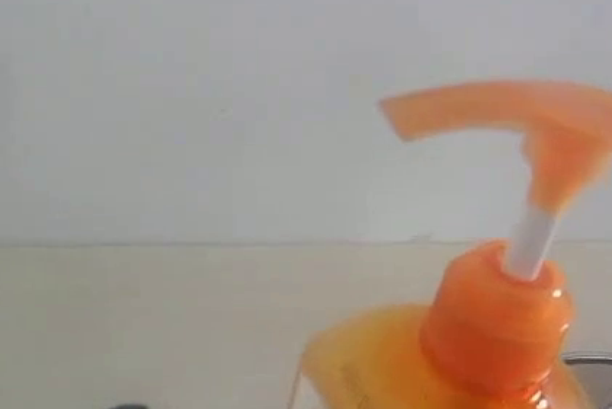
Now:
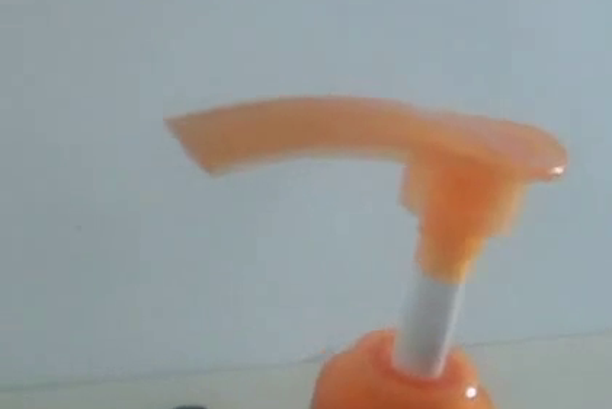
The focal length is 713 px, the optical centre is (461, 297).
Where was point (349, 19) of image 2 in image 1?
out of view
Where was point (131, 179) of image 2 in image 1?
[271, 66]
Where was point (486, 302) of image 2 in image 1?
[576, 202]
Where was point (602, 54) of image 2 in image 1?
out of view
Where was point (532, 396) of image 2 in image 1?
[610, 294]
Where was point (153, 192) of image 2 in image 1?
[288, 79]
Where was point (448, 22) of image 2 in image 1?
out of view
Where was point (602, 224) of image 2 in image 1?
out of view
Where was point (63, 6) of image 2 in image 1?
out of view
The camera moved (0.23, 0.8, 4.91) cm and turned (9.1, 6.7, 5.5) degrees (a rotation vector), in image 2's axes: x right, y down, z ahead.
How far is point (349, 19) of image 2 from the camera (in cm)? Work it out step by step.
Same point in image 1: out of view, so can't triangulate
Estimated depth ≈ 42.7 cm
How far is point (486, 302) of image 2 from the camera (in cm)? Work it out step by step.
Same point in image 1: (576, 202)
Lens distortion: small
Corrected for the turn = (576, 202) rotated by (-9.1, -6.7, -5.5) degrees = (487, 310)
Shift in y = 310 − 302 = 8 px, too small to triangulate
Estimated depth ≈ 61.9 cm
